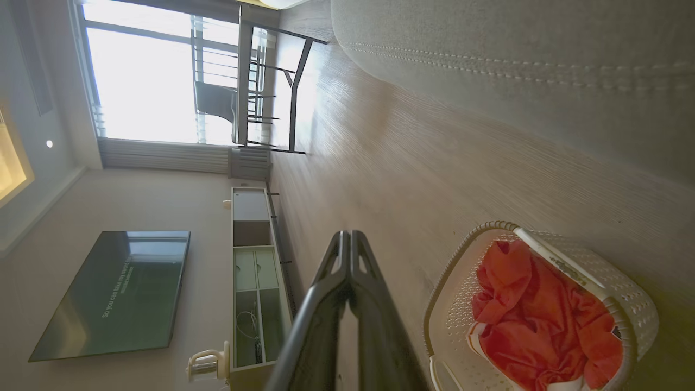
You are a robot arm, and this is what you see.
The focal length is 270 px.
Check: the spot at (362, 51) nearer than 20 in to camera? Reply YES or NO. YES
